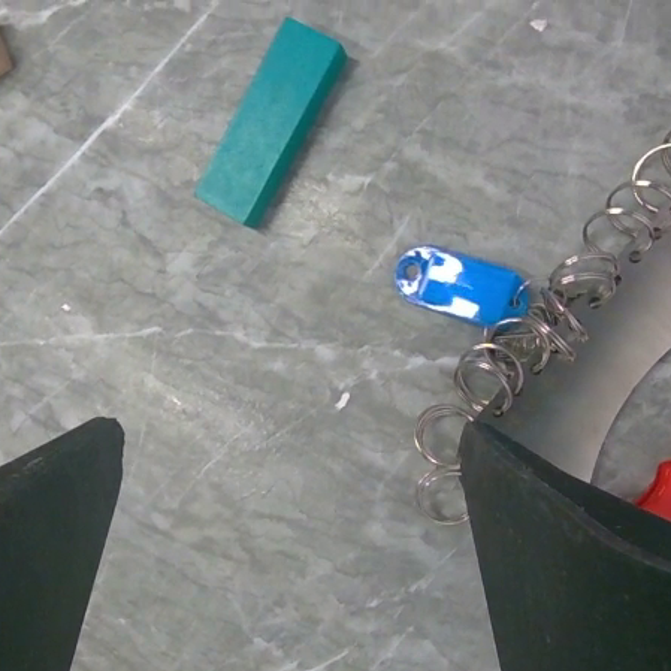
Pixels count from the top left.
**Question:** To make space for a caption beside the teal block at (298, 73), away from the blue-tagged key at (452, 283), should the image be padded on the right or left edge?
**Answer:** Left.

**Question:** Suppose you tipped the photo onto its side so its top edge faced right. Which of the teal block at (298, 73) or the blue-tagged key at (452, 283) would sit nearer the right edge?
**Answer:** The teal block.

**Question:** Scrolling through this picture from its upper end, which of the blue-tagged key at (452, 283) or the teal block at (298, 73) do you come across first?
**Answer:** The teal block.

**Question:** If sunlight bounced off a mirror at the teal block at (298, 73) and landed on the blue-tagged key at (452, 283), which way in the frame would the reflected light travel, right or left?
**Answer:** Right.

